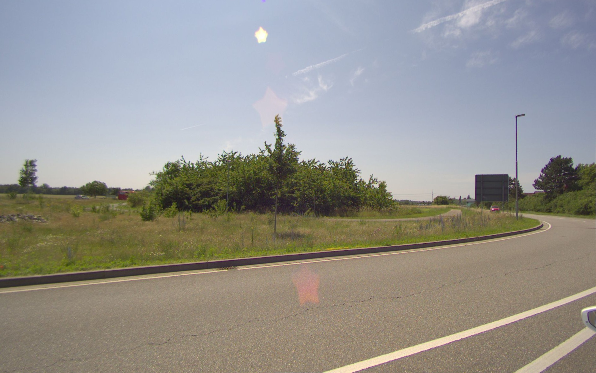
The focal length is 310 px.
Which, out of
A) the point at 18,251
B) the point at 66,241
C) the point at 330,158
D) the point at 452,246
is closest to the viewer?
the point at 18,251

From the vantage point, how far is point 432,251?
8.93 m

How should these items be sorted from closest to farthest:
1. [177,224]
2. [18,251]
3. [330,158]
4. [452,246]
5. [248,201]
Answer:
[18,251] → [452,246] → [177,224] → [248,201] → [330,158]

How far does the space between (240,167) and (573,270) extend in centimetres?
3402

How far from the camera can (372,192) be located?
124ft

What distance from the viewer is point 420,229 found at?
13.7 meters

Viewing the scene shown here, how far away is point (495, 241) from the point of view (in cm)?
1129

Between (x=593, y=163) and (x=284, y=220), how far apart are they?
8195 centimetres

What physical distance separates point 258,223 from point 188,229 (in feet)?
14.0

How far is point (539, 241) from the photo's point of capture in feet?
36.5

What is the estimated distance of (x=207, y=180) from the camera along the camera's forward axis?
37.2 meters

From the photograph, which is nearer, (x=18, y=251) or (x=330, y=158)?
(x=18, y=251)

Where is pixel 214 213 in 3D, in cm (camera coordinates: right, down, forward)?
(-600, 164, 2132)

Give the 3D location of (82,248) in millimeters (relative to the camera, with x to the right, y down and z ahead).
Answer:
(-6020, 1580, 8463)

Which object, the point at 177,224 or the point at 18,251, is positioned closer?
the point at 18,251

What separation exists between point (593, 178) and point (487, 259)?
73.9m

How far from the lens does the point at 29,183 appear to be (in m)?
43.9

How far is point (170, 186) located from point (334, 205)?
19359 millimetres

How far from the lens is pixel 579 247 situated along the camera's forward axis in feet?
31.7

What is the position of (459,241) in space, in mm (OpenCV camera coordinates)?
(5994, 1886, 11479)

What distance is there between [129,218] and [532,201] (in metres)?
91.5

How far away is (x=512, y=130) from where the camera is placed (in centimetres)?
2444

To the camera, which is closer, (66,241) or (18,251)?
(18,251)
